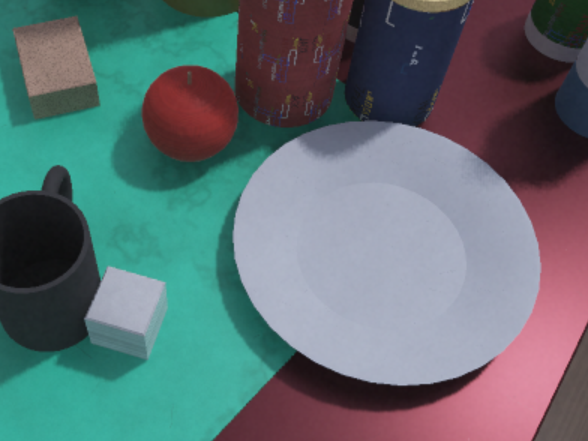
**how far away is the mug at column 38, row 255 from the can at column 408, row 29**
27.2 centimetres.

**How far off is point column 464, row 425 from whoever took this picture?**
48.0 centimetres.

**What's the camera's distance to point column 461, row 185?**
55.6 centimetres.

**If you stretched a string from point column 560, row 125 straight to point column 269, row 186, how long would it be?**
23.1 centimetres.

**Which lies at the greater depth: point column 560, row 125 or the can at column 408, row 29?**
Point column 560, row 125.

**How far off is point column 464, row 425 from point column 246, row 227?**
17.8 centimetres.

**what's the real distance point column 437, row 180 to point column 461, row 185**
1.6 centimetres.

